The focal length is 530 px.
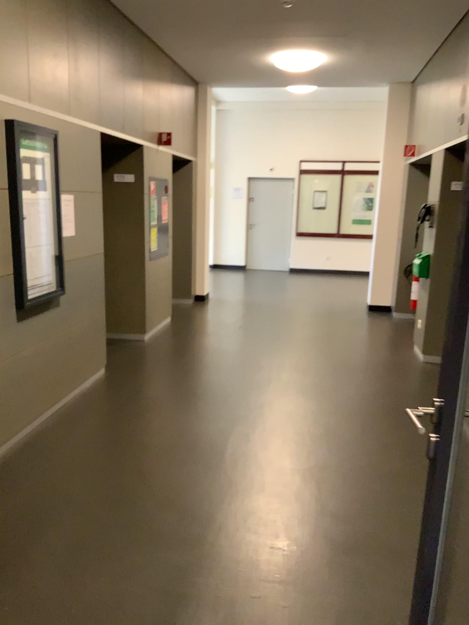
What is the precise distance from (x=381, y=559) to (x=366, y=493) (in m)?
0.55

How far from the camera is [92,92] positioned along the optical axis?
164 inches

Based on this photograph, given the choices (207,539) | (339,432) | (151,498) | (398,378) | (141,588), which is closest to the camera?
(141,588)

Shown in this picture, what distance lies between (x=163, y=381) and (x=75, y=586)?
243cm

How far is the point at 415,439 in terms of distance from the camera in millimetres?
3568

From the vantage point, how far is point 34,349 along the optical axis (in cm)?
349

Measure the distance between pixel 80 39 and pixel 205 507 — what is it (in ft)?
11.1

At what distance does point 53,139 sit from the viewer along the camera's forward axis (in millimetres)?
3500

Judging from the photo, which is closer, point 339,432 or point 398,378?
point 339,432

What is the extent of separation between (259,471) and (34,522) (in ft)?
4.08

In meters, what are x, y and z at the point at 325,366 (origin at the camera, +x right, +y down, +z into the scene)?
(0.85, 0.57, 4.90)

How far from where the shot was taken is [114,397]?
13.6 ft

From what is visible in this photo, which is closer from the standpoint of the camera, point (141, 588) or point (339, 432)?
point (141, 588)

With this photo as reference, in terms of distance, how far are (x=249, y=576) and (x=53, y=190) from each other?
264cm

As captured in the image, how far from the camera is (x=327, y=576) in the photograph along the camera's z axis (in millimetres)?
2250

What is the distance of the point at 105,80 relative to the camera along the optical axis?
4.31 metres

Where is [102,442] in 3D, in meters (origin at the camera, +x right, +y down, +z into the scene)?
(-0.85, 0.88, 3.40)

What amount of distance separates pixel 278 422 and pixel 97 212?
2310 mm

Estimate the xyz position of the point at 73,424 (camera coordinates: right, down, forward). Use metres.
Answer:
(-1.11, 0.83, 3.64)

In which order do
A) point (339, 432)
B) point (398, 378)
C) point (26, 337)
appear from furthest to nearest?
point (398, 378) → point (339, 432) → point (26, 337)

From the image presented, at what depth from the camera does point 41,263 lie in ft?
11.3

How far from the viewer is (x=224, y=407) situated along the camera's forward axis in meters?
4.00

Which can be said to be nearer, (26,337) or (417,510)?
(417,510)
